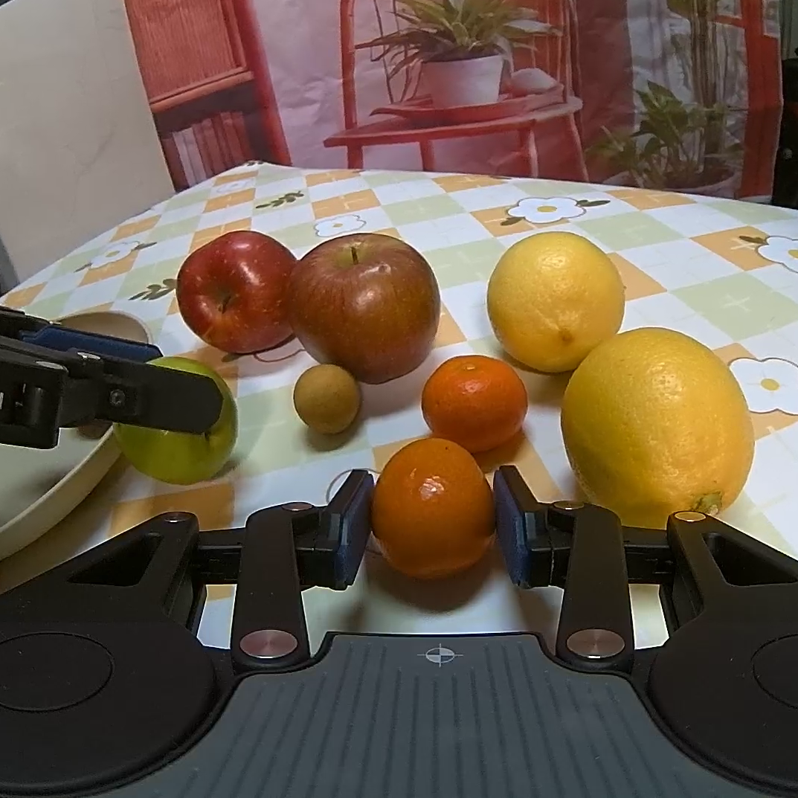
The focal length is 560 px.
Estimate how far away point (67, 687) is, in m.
0.041
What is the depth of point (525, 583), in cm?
10.0
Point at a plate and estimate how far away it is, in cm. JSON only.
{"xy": [22, 487], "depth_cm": 20.4}
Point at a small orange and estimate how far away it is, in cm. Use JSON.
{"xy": [431, 500], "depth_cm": 12.9}
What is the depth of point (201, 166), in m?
0.840
